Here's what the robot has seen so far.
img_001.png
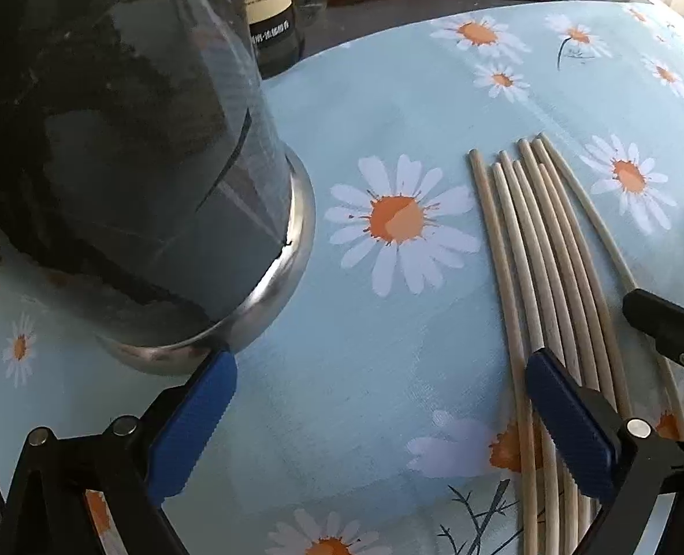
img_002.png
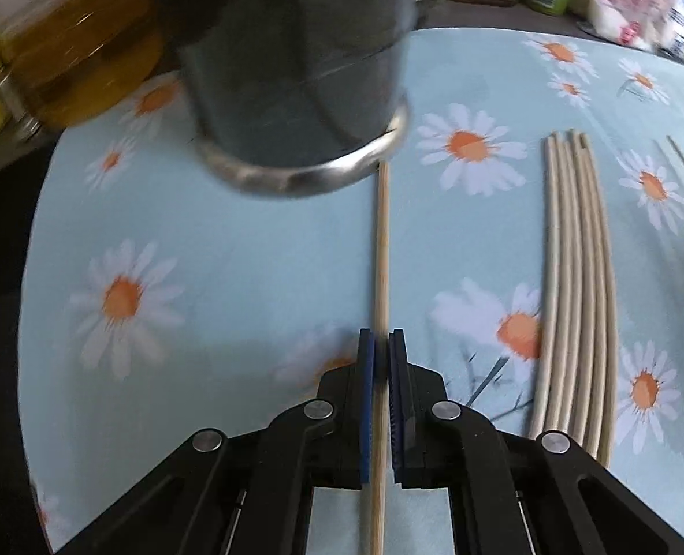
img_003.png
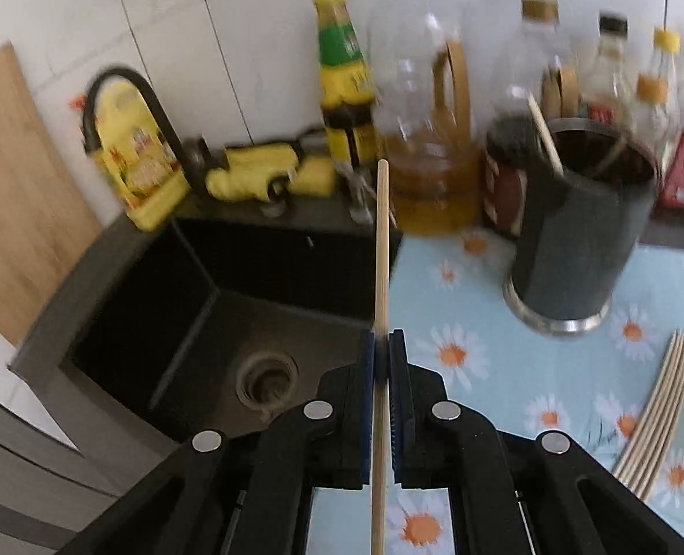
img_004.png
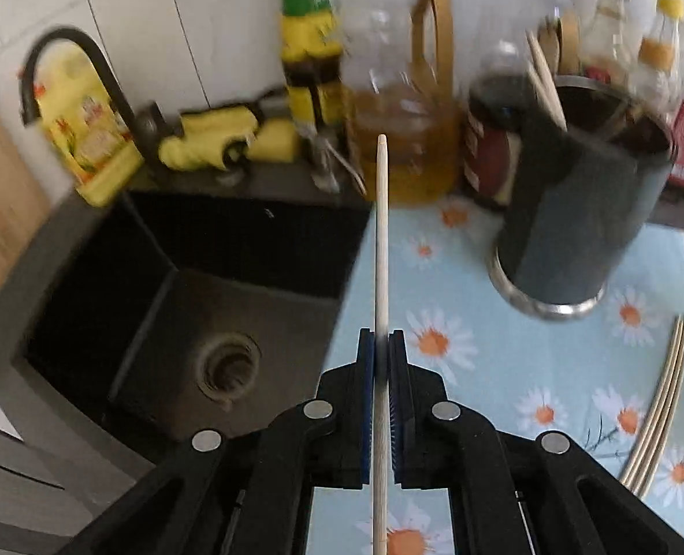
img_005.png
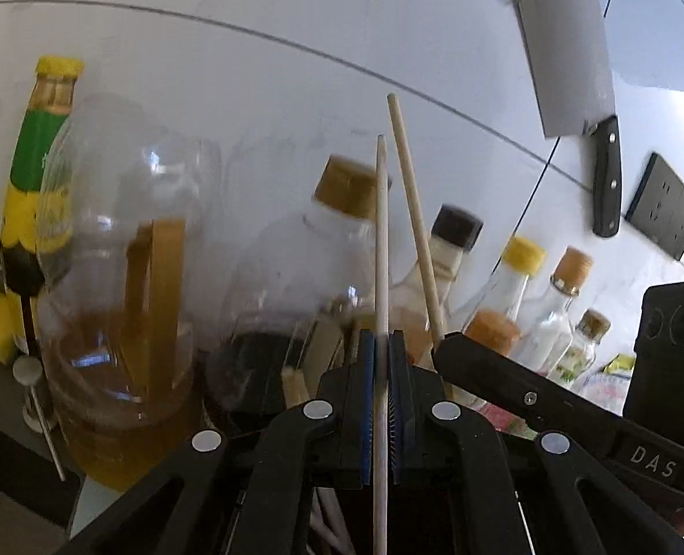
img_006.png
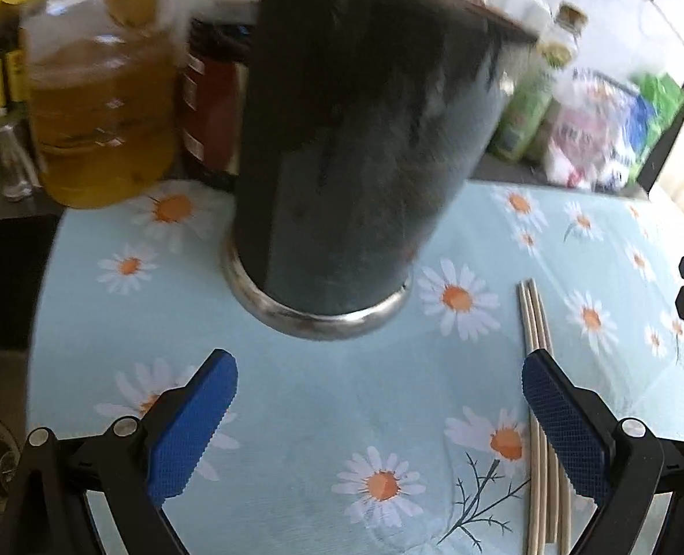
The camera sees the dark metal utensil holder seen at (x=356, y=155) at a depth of 10.8 centimetres.
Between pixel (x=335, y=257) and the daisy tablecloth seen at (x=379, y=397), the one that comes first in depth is pixel (x=335, y=257).
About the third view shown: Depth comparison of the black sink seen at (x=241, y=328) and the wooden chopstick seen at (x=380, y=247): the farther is the black sink.
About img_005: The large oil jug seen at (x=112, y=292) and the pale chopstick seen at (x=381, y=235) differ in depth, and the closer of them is the pale chopstick.
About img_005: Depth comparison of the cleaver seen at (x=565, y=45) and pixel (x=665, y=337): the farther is the cleaver seen at (x=565, y=45).
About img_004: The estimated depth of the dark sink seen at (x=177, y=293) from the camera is 57.9 centimetres.
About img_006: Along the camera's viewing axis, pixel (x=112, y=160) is 18.4 centimetres out.
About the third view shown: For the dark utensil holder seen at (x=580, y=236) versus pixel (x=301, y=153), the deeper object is pixel (x=301, y=153).
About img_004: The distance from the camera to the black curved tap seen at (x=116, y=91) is 34.8 centimetres.
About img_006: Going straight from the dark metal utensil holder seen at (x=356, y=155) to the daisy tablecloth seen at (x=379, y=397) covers 11.9 centimetres.
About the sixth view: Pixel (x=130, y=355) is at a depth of 15.2 centimetres.
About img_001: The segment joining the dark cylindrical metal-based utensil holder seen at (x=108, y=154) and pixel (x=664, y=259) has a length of 20.7 centimetres.
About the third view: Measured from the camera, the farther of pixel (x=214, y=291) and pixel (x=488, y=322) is pixel (x=214, y=291).
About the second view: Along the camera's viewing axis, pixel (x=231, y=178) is 15.9 centimetres out.
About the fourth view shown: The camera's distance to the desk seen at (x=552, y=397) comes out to 21.9 centimetres.
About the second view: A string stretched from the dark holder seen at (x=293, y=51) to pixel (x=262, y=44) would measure 1.0 centimetres.
